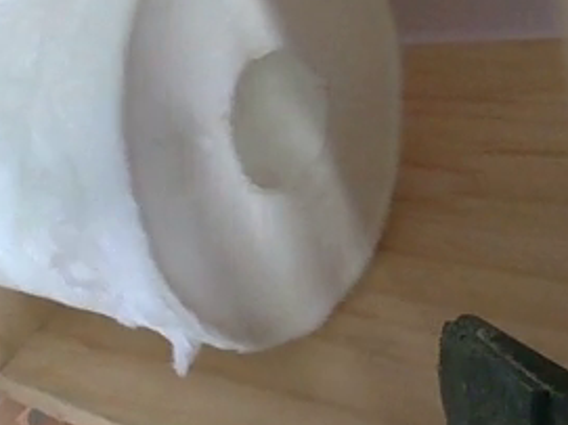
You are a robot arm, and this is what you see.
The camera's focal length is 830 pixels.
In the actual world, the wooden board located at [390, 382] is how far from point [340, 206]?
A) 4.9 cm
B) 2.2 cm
A
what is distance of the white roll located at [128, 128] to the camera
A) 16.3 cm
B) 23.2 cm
A
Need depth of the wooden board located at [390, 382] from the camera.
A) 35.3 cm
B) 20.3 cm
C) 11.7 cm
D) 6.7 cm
B
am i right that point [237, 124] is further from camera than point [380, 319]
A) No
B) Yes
A
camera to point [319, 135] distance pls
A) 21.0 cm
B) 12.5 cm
A
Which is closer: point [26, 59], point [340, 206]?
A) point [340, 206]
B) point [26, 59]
B
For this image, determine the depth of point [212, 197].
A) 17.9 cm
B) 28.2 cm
A
